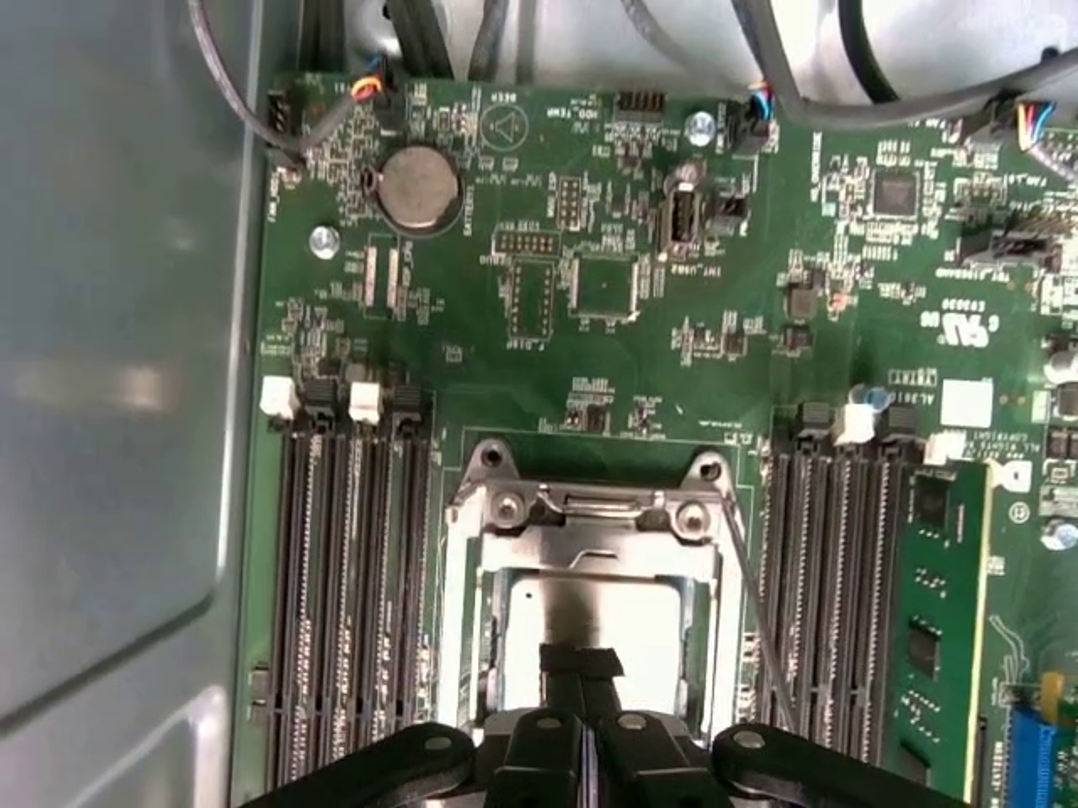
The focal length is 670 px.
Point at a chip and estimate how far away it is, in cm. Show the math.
Pixel: (896, 189)
Opposite edges: (896, 170), (896, 216)
Size in pixels = 216 − 170 = 46 px
Real size ≈ 1.2 cm
Distance = focal length × real size / size in pixels = 670 × 1.2 / 46 = 17.5 cm
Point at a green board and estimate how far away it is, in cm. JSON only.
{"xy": [541, 312], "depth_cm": 17.1}
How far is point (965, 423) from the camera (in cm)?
17.2
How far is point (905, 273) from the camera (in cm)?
17.2
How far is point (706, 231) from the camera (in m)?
0.170
